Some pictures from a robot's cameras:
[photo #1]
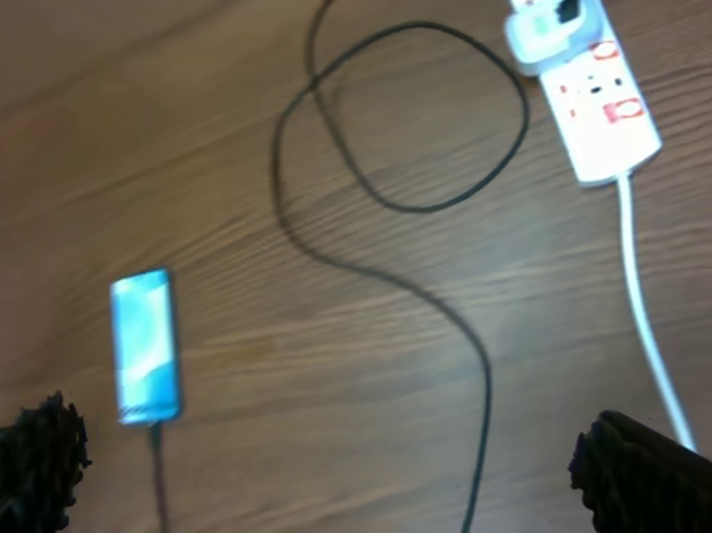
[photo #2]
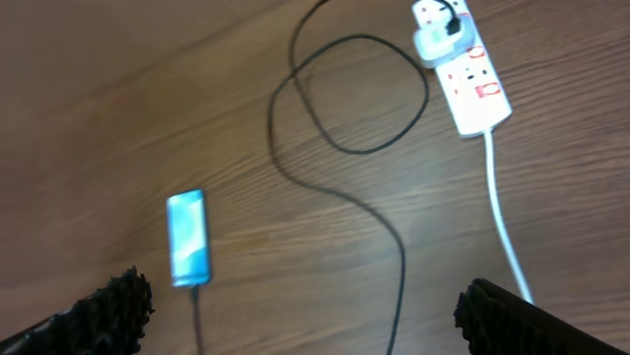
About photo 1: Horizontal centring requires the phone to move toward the right.
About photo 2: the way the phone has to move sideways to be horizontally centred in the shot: right.
